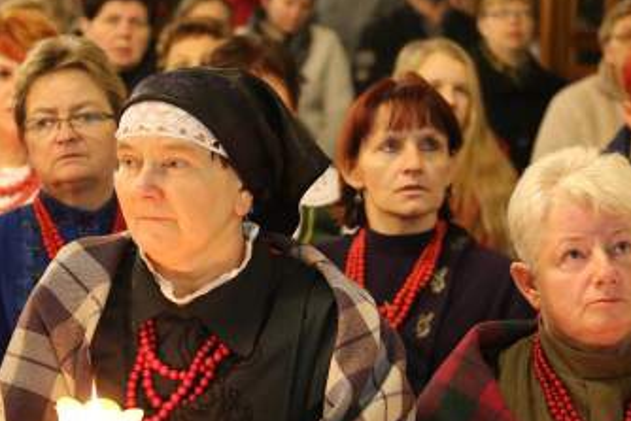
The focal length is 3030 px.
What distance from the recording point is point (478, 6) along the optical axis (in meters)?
15.0

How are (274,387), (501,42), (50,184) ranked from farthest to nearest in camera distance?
1. (501,42)
2. (50,184)
3. (274,387)

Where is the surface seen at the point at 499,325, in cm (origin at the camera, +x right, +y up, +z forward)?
(36, -23, 595)

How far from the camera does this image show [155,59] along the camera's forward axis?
1147 centimetres

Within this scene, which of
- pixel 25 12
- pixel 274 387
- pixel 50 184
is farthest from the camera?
pixel 25 12

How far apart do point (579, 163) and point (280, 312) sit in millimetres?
642

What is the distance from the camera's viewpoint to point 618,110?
11694 mm

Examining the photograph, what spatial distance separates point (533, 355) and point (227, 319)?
24.5 inches

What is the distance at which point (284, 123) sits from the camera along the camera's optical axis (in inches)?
226

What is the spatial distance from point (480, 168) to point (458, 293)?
84.3 inches

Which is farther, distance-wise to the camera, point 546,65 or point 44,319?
point 546,65

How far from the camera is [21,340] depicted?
568 cm

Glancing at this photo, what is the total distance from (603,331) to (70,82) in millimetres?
2023

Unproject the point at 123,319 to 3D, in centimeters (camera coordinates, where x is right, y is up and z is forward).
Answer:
(-36, -21, 574)

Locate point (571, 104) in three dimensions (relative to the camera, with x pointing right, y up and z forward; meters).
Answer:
(0.98, 0.40, 11.64)

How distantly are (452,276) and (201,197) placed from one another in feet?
5.38

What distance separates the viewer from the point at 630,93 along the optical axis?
29.0 feet

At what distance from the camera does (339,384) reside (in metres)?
5.51

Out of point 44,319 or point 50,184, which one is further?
point 50,184

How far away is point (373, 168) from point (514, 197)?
4.95 ft

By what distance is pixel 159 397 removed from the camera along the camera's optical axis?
561cm

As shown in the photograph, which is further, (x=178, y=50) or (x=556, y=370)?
(x=178, y=50)

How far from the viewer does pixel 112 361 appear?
18.6 feet
